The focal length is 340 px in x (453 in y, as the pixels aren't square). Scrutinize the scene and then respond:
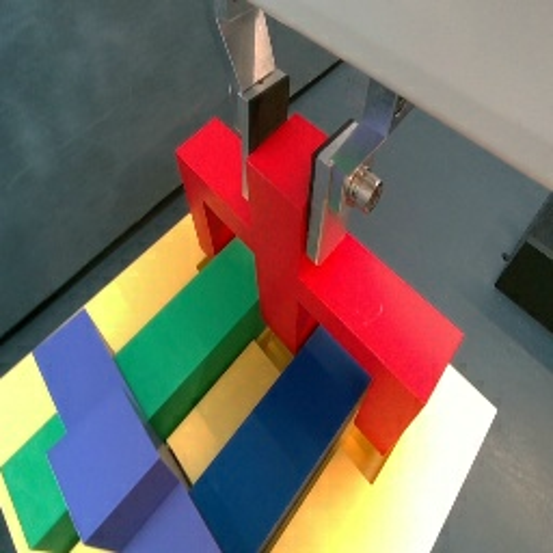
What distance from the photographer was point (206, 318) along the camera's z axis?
0.199 metres

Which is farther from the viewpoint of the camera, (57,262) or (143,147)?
(143,147)

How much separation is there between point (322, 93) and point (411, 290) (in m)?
0.339

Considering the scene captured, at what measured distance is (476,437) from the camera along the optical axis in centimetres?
19.4

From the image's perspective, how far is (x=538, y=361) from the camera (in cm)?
27.1

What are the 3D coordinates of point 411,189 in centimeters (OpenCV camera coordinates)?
(15.0, -7.1, 35.6)

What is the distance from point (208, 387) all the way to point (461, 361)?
0.663ft

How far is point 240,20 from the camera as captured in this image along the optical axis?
11.3 cm

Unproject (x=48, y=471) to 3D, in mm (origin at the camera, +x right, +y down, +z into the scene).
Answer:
(-109, 71, 164)

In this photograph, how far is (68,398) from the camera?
0.163 meters

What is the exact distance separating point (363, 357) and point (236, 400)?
0.093m

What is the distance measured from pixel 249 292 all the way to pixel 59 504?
0.124 metres

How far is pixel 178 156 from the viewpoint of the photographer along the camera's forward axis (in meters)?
0.188

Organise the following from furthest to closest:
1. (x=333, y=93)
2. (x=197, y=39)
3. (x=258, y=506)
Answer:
1. (x=333, y=93)
2. (x=197, y=39)
3. (x=258, y=506)

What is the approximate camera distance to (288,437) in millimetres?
169

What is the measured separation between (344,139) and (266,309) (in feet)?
0.348

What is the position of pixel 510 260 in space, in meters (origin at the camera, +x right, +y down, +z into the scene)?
(0.204, -0.012, 0.283)

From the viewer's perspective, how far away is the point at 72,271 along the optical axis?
303 mm

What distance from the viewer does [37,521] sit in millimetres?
155

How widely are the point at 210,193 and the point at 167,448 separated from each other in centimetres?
11.3

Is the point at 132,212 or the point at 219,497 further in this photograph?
the point at 132,212

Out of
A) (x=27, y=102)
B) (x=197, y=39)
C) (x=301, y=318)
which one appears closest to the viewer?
(x=301, y=318)

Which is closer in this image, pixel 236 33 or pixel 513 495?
pixel 236 33
